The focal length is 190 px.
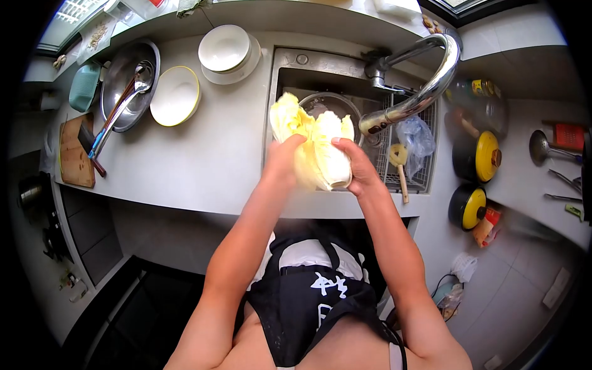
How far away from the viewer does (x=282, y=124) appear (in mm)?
366

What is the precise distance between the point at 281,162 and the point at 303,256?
0.245 metres

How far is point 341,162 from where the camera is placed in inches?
13.93

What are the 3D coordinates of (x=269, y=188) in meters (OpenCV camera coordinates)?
(-0.045, 0.006, 0.333)

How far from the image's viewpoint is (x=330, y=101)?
72.3 cm

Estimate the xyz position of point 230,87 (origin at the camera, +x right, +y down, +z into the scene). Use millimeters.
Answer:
(-199, -288, 501)

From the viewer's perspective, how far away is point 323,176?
0.382 metres

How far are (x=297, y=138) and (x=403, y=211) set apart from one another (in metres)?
0.540

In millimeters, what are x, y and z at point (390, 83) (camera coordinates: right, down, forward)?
(324, -350, 544)

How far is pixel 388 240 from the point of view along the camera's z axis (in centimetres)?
31.8

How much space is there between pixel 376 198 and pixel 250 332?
31.9 cm

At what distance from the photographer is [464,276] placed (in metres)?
0.708

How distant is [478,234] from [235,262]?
1078 mm

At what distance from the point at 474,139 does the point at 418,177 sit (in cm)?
29.8

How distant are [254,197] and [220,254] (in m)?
0.122

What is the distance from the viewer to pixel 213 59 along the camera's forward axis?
0.378 meters

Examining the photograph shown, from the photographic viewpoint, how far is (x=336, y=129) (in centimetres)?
36.3

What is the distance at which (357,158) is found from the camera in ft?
1.097
